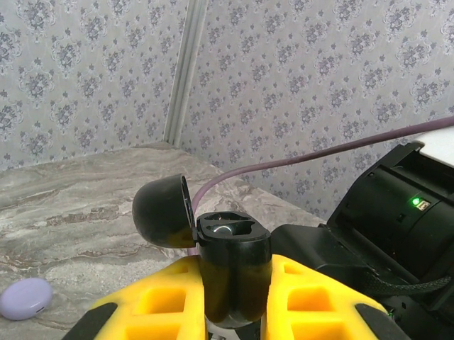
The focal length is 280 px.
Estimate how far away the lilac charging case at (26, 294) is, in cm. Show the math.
Physical size ≈ 4.5 cm
Edge pixels: (26, 279), (26, 319)
Size in the image = 319 - 279 = 40 px
Depth = focal length * physical size / size in the image = 280 * 4.5 / 40 = 31.5 cm
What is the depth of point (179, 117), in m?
0.945
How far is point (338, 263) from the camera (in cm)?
14.8
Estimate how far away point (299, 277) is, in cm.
7.2
